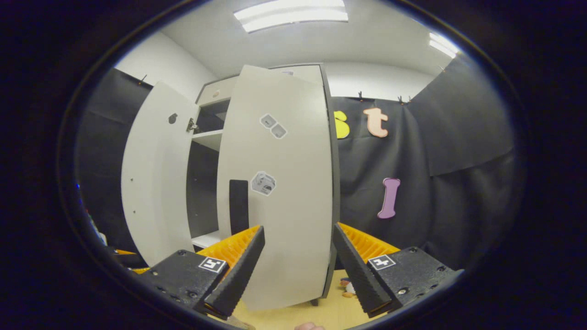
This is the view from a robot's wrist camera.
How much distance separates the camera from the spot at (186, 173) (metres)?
0.424 metres

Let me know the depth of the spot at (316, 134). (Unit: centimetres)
34.6 centimetres

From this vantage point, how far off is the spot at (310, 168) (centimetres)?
33.1 centimetres

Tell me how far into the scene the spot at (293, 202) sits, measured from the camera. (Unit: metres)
0.312 metres

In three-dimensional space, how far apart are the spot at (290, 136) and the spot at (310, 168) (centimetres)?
9.5 centimetres

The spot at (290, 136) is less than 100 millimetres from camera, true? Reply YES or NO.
NO

